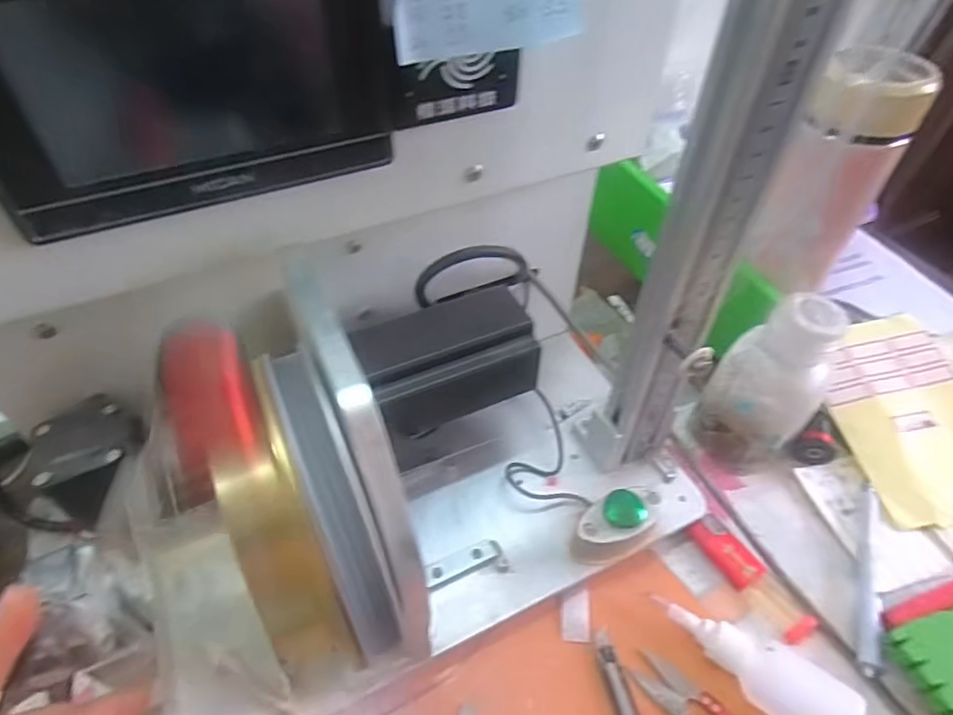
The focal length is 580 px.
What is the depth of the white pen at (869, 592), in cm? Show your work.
Edge pixels: (869, 483), (867, 677)
Physical size across the view ~ 11.9 cm
Apparent size = sqrt((869 - 867)**2 + (677 - 483)**2) = 194 px
Distance = focal length * physical size / apparent size = 580 * 11.9 / 194 = 35.6 cm
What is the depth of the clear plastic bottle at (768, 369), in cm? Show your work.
Edge pixels: (837, 305), (712, 454)
Physical size across the view ~ 13.0 cm
Apparent size = sqrt((837 - 712)**2 + (454 - 305)**2) = 194 px
Distance = focal length * physical size / apparent size = 580 * 13.0 / 194 = 38.9 cm
